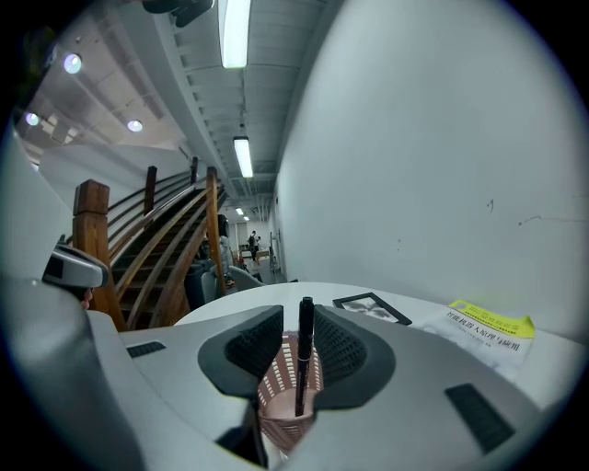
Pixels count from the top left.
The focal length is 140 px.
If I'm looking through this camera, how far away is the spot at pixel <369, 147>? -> 16.6 inches
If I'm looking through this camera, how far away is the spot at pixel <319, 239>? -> 38.4 inches
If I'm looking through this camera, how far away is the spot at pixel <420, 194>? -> 11.0 inches
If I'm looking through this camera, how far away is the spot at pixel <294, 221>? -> 69.0 inches
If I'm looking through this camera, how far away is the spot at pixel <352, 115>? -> 18.4 inches
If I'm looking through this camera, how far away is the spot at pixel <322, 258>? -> 37.3 inches
